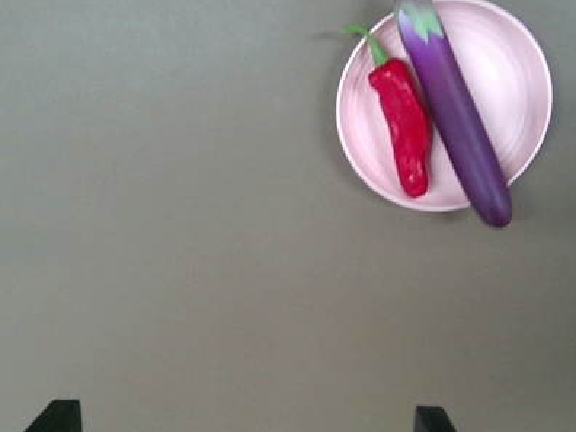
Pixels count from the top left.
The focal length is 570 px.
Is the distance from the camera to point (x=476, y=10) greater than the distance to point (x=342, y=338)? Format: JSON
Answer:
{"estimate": false}
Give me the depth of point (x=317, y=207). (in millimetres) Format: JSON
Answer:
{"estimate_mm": 598}
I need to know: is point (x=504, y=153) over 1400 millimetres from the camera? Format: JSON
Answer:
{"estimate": false}
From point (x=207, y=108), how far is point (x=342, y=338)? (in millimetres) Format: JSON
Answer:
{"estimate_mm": 292}
